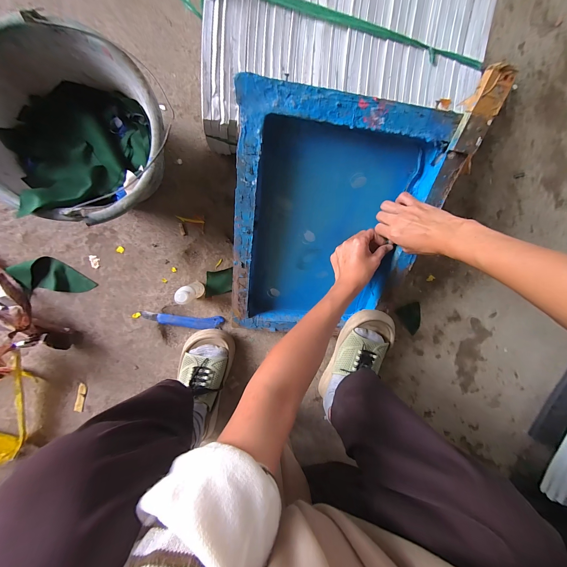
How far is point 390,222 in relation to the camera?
38.0 cm

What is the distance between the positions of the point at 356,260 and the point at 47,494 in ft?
1.280

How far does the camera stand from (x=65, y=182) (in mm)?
386

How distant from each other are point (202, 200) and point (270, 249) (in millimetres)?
184

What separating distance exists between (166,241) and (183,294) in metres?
0.142

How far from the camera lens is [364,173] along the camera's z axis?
0.381 m

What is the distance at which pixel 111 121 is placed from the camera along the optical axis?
40.2 cm

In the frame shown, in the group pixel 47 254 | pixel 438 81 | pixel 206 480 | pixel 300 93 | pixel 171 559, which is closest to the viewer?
pixel 171 559

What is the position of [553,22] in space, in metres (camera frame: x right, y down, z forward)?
(0.545, -0.527, 0.507)

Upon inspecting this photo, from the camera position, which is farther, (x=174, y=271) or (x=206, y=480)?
(x=174, y=271)

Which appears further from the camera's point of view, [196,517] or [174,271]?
[174,271]

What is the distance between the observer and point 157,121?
1.123 ft

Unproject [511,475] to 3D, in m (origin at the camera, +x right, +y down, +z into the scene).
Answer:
(0.608, 0.513, 0.671)

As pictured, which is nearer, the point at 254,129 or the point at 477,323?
the point at 254,129

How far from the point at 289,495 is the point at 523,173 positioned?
75.5 cm

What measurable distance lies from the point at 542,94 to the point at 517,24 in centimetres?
14.4

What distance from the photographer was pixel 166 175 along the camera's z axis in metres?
0.490

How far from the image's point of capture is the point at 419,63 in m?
0.370

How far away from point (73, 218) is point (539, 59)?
0.916 metres

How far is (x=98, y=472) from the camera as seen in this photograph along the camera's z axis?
15.3cm

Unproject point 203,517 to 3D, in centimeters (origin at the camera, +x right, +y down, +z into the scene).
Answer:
(-4.6, 13.6, 14.6)

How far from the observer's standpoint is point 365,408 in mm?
383

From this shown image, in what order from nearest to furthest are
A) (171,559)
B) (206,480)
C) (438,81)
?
(171,559)
(206,480)
(438,81)
